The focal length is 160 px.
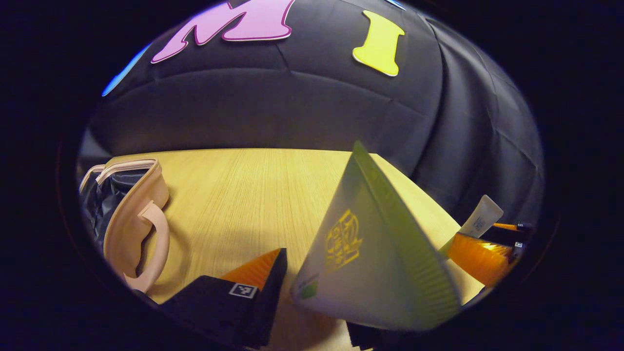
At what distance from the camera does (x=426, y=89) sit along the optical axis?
318 millimetres

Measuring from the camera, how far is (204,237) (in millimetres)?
150

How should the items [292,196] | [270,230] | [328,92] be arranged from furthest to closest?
[328,92], [292,196], [270,230]

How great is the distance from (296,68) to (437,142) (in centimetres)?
54.6

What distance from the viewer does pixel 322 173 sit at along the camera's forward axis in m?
0.317

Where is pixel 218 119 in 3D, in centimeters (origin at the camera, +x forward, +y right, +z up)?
(30.0, -22.1, 16.2)

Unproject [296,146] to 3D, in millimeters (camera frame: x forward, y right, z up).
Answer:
(403, -40, 96)

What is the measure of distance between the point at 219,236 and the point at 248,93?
0.316 metres

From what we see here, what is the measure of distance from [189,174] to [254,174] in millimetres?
151

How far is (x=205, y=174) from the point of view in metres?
0.264

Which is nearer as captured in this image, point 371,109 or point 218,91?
point 218,91

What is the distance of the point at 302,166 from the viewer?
33.3 cm

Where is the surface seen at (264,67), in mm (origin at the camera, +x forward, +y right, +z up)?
(236, -98, 267)

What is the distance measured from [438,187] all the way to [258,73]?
713 mm

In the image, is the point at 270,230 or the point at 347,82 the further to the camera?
the point at 347,82

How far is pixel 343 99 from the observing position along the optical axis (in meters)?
0.320

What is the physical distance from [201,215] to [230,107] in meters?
0.268

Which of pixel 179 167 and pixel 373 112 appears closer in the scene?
pixel 179 167

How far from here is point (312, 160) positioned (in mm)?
363

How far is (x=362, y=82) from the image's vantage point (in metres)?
0.294

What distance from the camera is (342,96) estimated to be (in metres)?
0.316

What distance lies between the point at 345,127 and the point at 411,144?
0.888 feet

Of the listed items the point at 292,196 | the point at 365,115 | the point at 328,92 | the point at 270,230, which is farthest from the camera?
the point at 365,115
